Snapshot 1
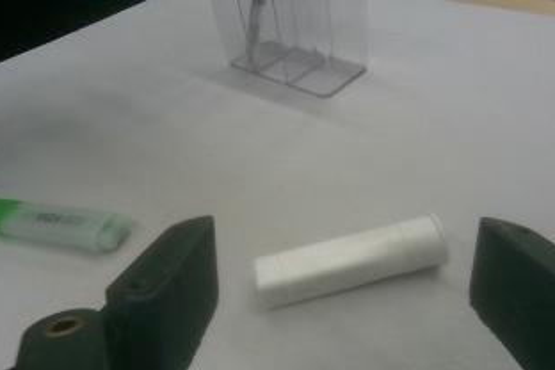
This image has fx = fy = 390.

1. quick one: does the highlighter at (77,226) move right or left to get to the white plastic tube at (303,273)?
Right.
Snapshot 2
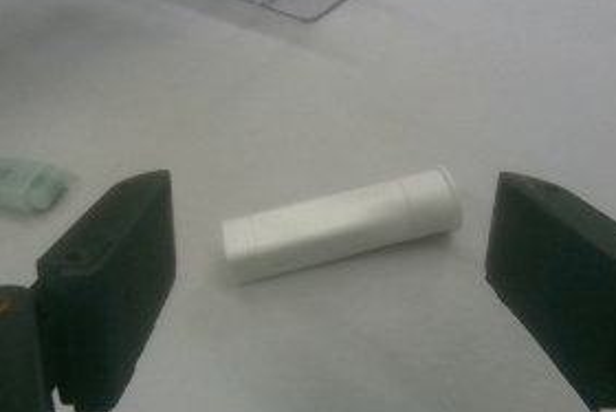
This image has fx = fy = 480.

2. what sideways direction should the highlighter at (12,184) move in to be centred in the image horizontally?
Right.
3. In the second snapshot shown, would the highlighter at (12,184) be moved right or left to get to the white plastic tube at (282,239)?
Right.
